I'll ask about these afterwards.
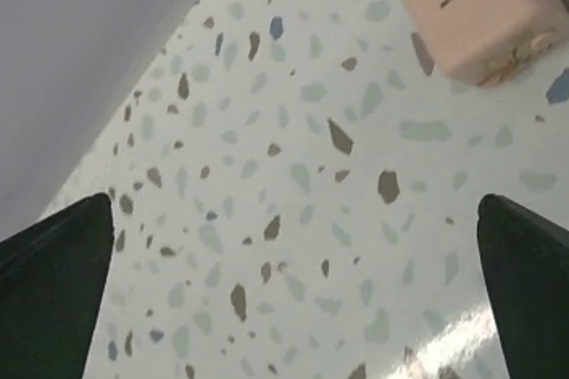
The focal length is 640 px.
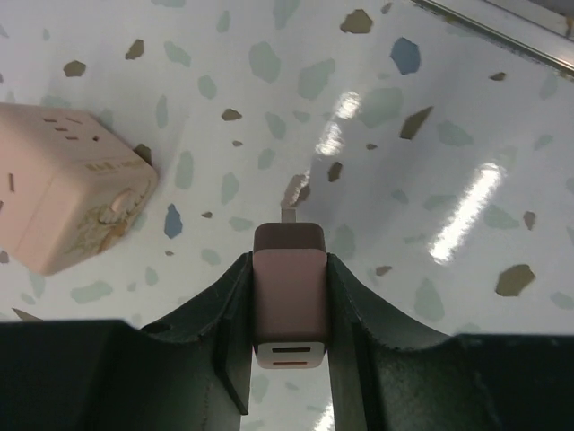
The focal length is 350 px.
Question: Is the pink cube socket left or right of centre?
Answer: left

